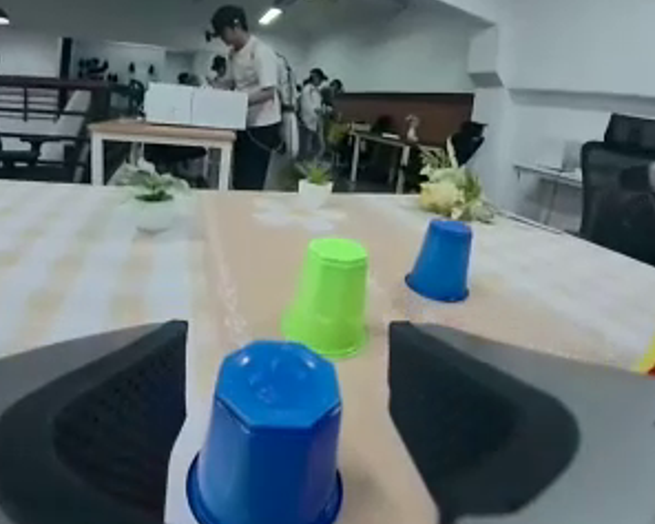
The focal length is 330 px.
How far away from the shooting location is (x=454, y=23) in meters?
3.301

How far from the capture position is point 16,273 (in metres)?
0.253

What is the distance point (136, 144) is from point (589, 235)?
10.089 feet

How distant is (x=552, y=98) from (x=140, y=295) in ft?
11.967

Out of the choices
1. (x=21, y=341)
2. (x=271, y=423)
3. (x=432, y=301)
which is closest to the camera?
(x=271, y=423)

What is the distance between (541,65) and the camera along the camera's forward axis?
256.6cm

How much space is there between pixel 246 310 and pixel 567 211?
10.593 feet

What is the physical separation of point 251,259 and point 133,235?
15.6 cm

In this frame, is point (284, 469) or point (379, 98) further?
point (379, 98)

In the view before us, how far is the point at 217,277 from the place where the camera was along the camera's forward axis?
0.341 m

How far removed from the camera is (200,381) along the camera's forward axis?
217 mm

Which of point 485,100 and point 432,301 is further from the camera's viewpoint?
point 485,100

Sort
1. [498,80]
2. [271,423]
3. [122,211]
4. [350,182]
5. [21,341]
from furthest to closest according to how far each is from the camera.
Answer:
[350,182] > [498,80] > [122,211] > [21,341] > [271,423]

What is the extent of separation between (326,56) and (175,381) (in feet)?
21.557

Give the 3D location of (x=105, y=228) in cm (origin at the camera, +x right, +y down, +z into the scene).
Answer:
(-28.8, -3.0, 38.3)

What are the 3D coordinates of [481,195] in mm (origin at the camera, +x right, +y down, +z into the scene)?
(327, -127, 675)

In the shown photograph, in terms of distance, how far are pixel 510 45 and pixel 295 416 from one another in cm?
395.5

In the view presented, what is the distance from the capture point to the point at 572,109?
2518 mm

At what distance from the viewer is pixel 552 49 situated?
2.419m

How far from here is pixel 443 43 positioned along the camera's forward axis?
3.518m

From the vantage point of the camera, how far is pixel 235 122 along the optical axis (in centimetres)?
186.4

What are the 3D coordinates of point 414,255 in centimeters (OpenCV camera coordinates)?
(12.4, -0.7, 48.1)

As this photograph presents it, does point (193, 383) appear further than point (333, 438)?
Yes
